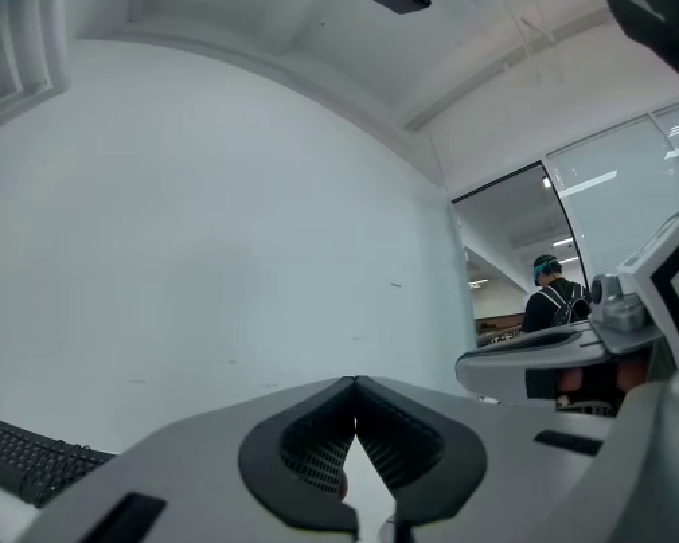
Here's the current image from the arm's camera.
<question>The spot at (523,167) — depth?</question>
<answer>It's about 156.2 centimeters away.</answer>
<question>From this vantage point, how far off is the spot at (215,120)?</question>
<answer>Looks like 69.5 centimeters.</answer>
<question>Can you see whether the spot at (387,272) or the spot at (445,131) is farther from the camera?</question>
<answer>That's the spot at (445,131).</answer>
